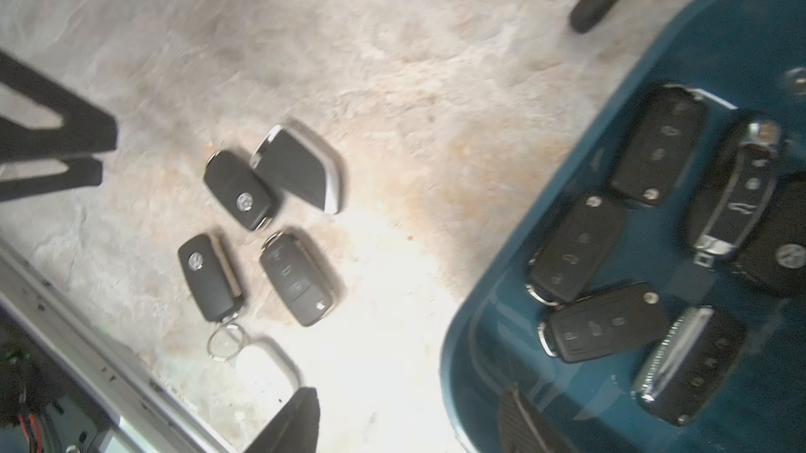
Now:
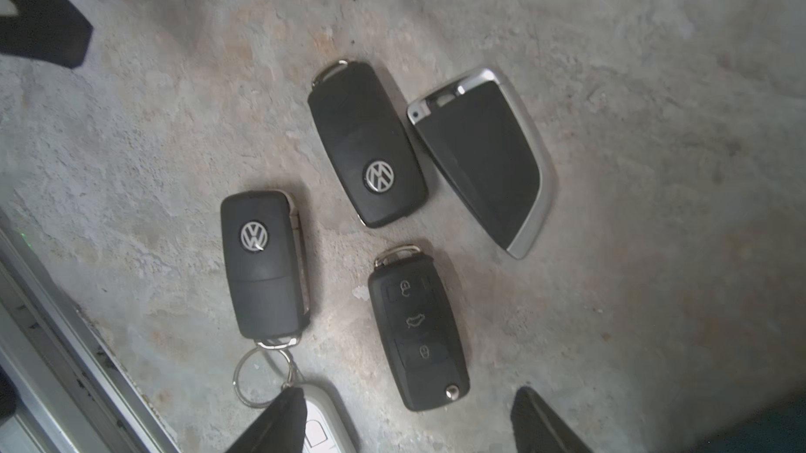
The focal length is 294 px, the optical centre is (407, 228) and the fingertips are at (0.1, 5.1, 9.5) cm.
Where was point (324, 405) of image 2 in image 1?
[268, 351]
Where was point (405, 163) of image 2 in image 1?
[256, 189]
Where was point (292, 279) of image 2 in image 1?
[220, 276]
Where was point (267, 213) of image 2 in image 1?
[198, 246]
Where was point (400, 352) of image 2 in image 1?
[285, 293]
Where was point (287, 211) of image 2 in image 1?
[209, 241]
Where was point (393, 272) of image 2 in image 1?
[268, 249]
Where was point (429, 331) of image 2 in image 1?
[296, 273]
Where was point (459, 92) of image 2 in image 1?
[270, 141]
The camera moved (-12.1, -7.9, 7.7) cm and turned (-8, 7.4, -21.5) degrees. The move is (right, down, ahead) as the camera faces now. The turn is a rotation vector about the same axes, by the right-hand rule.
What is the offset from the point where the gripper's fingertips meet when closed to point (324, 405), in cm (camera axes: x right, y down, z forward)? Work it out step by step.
Same point in image 1: (268, 351)
Lens distortion: small
Without the rotation = (268, 351) rotated by (8, -7.4, 21.5) degrees = (195, 246)
Disparity in y = 246 - 405 = -159 px
Pixels from centre = 246 - 228 = 18 px
Depth = (focal length * move down - pixels from centre * move ahead) / disparity = (294 * (-7.9) - 18 * 7.7) / (-159) = (-2322.6 - 138.6) / (-159) = -2461.2 / (-159) = 15.5 cm
Right of the camera: about -4.4 cm
Down from the camera: about 8.7 cm
Offset = (right, down, depth) - fingertips = (-4.4, 8.7, 15.5) - (0.1, 5.1, 9.5) = (-4.5, 3.6, 6.0) cm
Between the fingers? no
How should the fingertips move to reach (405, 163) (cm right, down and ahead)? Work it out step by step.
Same point in image 1: (256, 189)
Lens distortion: small
Without the rotation = (256, 189) rotated by (8, -7.4, 21.5) degrees = (234, 75)
Disparity in x = 234 - 405 = -171 px
Pixels from centre = 234 - 407 = -173 px
Depth = (focal length * move right - pixels from centre * move ahead) / disparity = (294 * (-12.1) - (-173) * 7.7) / (-171) = (-3557.4 - (-1332.1)) / (-171) = -2225.3 / (-171) = 13.0 cm
Right of the camera: about -0.1 cm
Down from the camera: about -2.7 cm
Offset = (right, down, depth) - fingertips = (-0.1, -2.7, 13.0) - (0.1, 5.1, 9.5) = (-0.2, -7.8, 3.5) cm
Between the fingers? no
